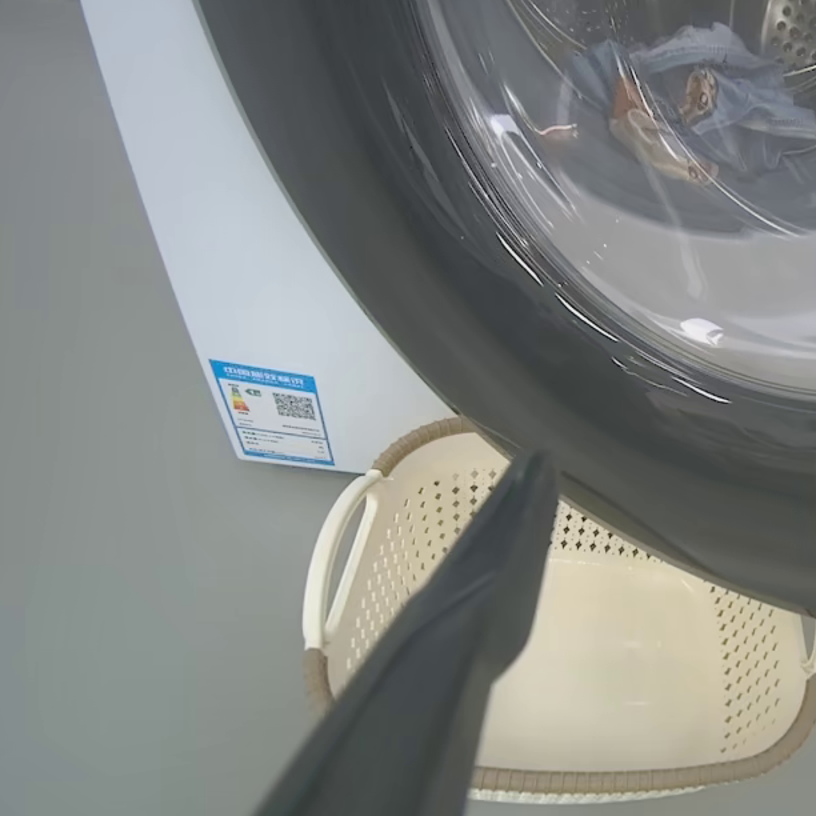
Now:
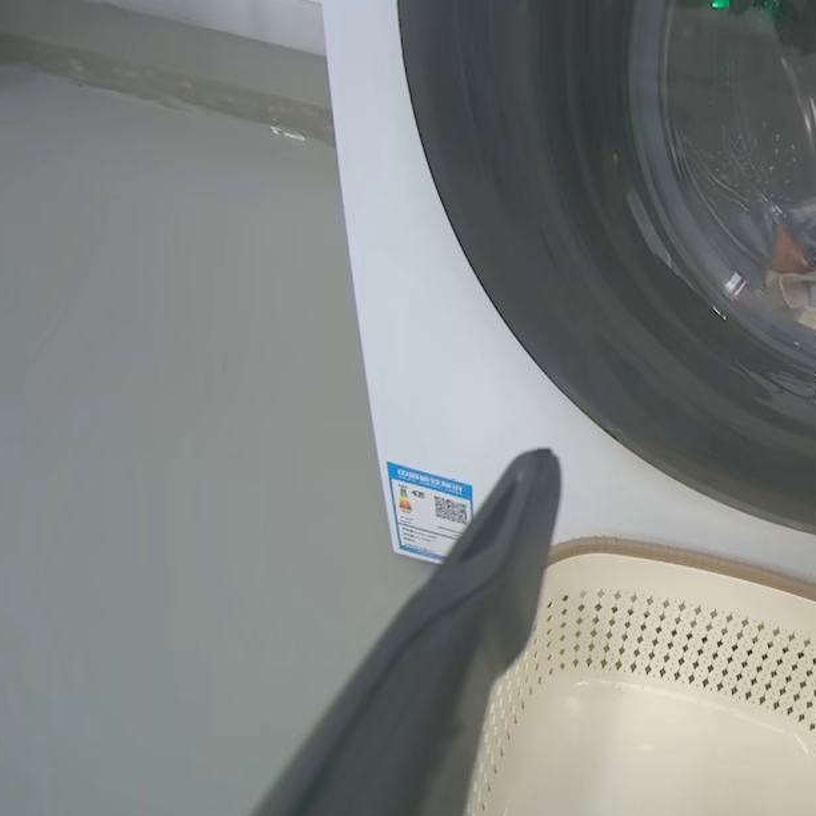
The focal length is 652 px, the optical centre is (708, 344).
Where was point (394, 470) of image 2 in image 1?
[219, 368]
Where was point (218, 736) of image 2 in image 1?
[63, 673]
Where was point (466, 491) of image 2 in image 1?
[308, 383]
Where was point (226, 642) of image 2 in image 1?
[52, 577]
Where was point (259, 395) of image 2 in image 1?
[38, 306]
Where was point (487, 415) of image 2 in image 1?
[314, 299]
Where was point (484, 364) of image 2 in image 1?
[301, 241]
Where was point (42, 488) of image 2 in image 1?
out of view
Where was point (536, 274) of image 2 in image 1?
[344, 127]
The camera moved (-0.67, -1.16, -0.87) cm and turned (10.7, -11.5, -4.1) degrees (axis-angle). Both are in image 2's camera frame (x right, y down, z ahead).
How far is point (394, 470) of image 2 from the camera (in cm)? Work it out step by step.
In image 1: (219, 368)
Lens distortion: too large to triangulate
Estimated depth: about 45.0 cm
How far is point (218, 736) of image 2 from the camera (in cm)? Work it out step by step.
In image 1: (63, 673)
Lens distortion: too large to triangulate
Estimated depth: about 39.7 cm
